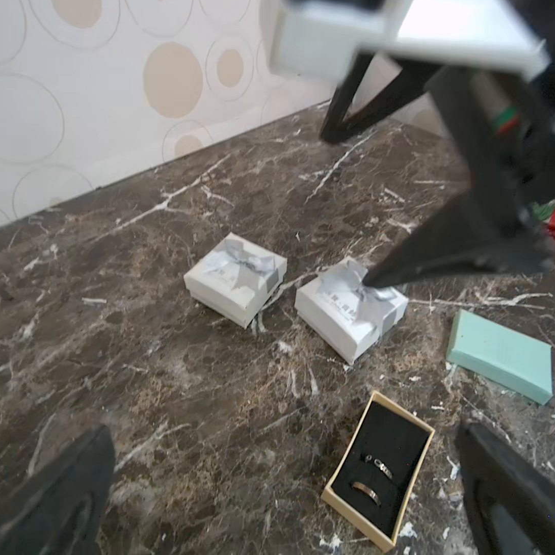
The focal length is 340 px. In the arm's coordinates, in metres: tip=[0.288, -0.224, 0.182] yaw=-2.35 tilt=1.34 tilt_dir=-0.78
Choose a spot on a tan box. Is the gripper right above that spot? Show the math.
Tan box: pixel (367, 528)
Where the gripper would land: below the image
Error right in the image ≈ 0.058 m
Error up in the image ≈ 0.017 m
Image right, in the arm's axes = (cos(yaw), sin(yaw)) = (cos(-2.35), sin(-2.35)) = (-0.703, -0.711)
Image up, in the arm's axes = (-sin(yaw), cos(yaw)) = (0.711, -0.703)
Move = error right × image right + error up × image up = 0.058 × (-0.703, -0.711) + 0.017 × (0.711, -0.703) = (-0.029, -0.053) m
Goal = tip + move = (0.288, -0.224) + (-0.029, -0.053) = (0.259, -0.277) m
Distance to move = √((-0.029)² + (-0.053)²) = 0.060 m
Lined up (within 0.02 m)? 0.060 ≥ 0.02, so no
